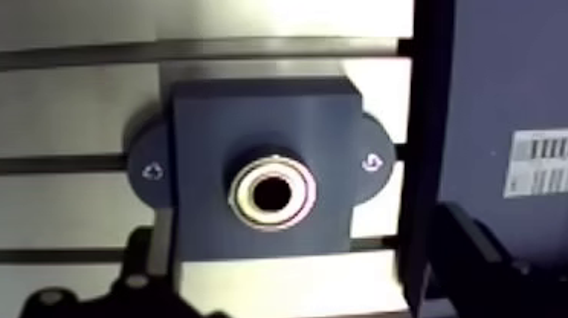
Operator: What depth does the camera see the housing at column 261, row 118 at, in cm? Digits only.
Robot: 22.8
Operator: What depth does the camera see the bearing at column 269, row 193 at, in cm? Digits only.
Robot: 23.9
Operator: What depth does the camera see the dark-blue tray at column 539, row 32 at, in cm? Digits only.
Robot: 25.0
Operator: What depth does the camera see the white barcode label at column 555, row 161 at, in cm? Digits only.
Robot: 28.0
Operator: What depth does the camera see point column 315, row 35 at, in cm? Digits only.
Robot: 24.2
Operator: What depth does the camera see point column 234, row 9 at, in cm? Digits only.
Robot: 23.3
